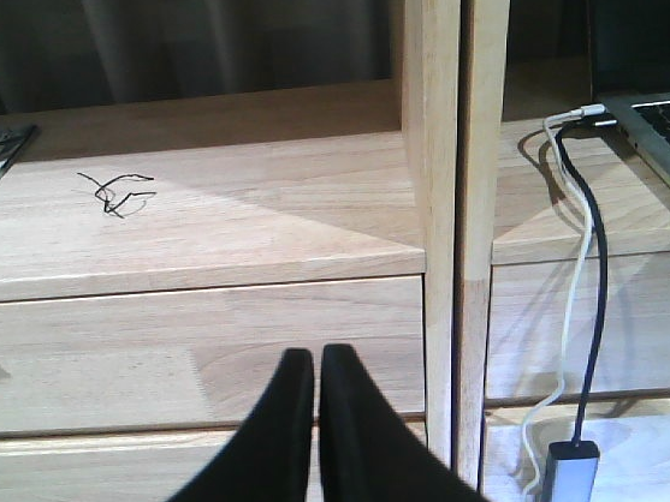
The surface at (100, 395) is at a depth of 45.1 cm.
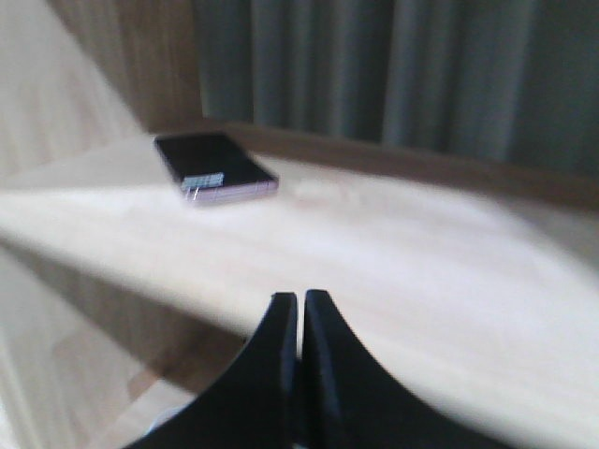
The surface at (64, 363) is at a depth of 48.2 cm.
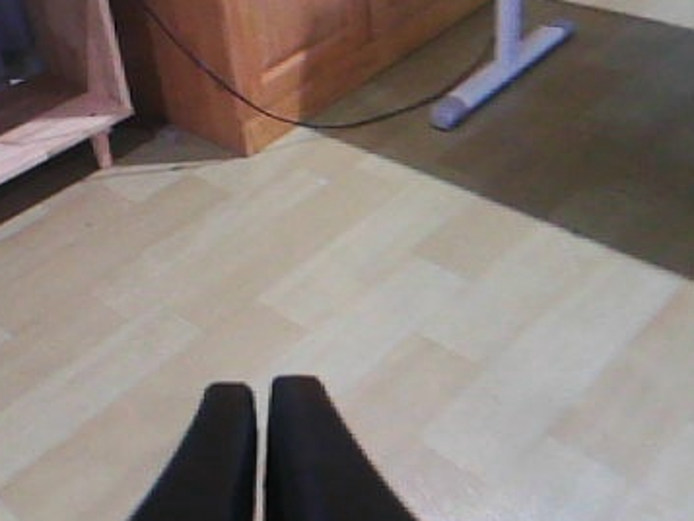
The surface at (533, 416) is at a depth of 132.3 cm.
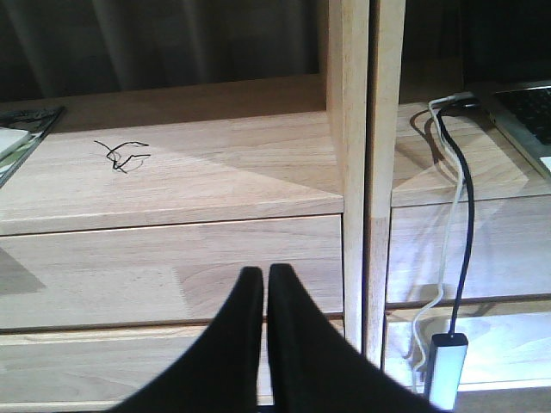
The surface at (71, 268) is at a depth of 42.6 cm.
